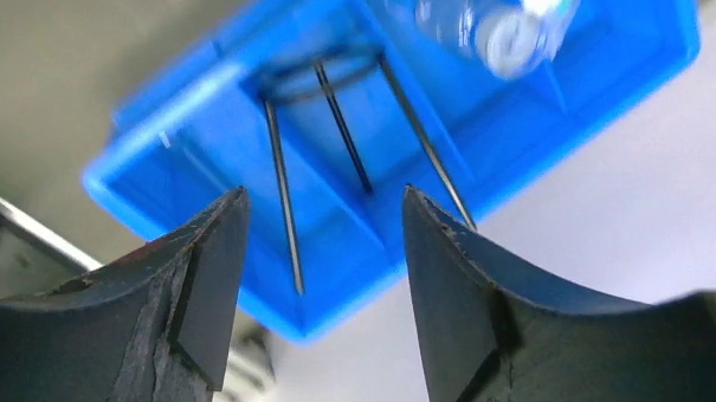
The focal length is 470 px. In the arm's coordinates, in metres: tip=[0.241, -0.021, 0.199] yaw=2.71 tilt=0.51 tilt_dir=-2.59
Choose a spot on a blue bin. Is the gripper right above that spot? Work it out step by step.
Blue bin: at (191, 140)
Going straight down, the gripper lands at: (247, 50)
Offset right in the image: about -0.043 m
Offset up in the image: about -0.062 m
Image right, in the arm's axes = (cos(yaw), sin(yaw)) = (cos(2.71), sin(2.71)) = (-0.908, 0.418)
Image up, in the arm's axes = (-sin(yaw), cos(yaw)) = (-0.418, -0.908)
Move = offset right * image right + offset up * image up = -0.043 * (-0.908, 0.418) + (-0.062) * (-0.418, -0.908) = (0.065, 0.038) m
Goal = tip + move = (0.241, -0.021) + (0.065, 0.038) = (0.306, 0.017) m
Length of the move = sqrt(0.065^2 + 0.038^2) = 0.075 m
Lined up (within 0.02 m)? 0.075 >= 0.02, so no
